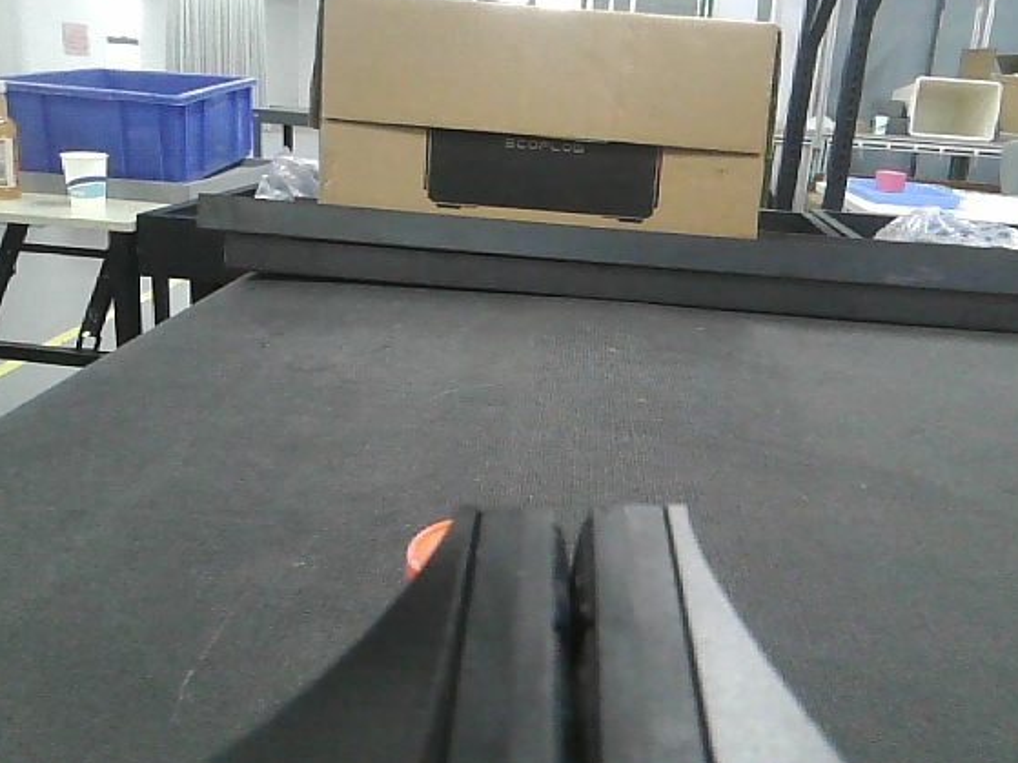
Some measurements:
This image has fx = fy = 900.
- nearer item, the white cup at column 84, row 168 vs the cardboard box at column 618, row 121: the cardboard box
